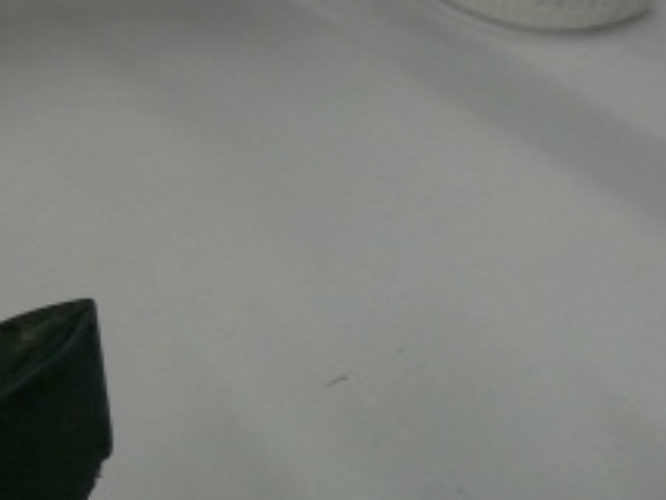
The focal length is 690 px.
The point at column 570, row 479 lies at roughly 150mm from the camera.
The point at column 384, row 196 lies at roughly 229mm from the camera.
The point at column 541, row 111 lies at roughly 263mm from the camera.
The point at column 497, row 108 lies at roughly 265mm from the camera.
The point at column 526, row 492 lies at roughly 149mm from the camera.
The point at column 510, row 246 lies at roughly 208mm from the camera.
